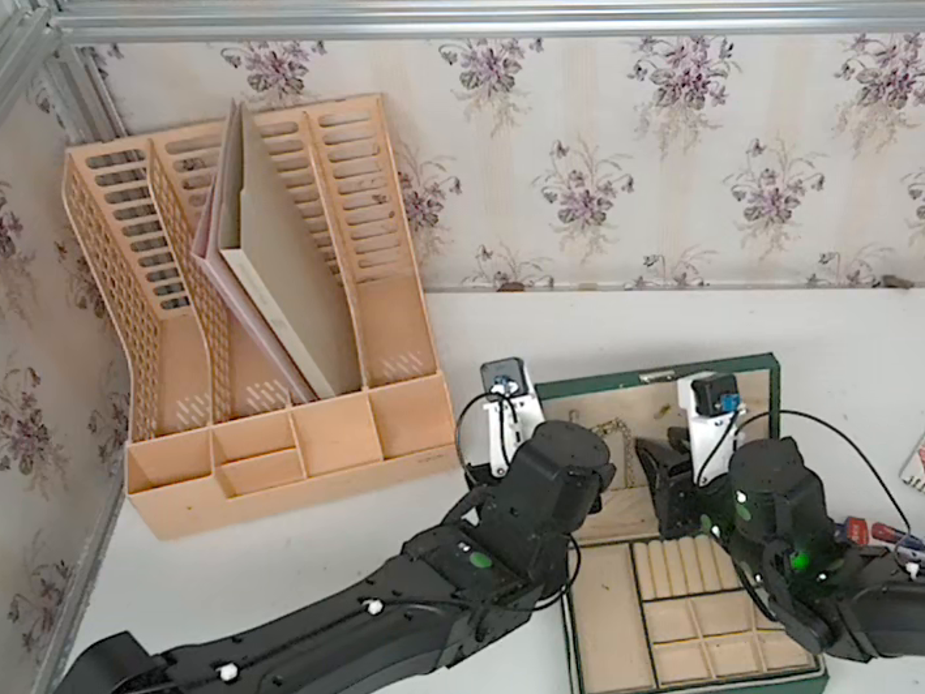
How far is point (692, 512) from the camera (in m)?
0.81
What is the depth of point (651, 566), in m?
0.92
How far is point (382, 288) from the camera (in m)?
1.21
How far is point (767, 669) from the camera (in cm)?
85.7
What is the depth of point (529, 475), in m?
0.64
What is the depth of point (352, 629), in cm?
53.2
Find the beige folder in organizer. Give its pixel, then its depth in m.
(268, 238), 1.014 m
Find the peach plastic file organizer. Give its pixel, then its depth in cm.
(248, 288), 87.7 cm
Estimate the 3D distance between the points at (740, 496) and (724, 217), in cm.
56.5
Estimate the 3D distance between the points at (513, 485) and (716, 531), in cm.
21.9
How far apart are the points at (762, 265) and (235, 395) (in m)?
0.68
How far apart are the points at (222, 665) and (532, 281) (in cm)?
84.0
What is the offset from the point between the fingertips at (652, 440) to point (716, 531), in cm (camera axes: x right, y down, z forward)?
4.7, 6.8, -11.6
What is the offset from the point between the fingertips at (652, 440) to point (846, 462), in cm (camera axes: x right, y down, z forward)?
16.1, 1.3, -8.7
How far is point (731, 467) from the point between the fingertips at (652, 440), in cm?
19.2
